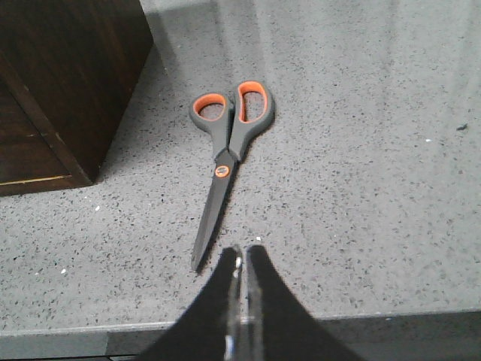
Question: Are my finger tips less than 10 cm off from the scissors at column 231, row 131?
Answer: No.

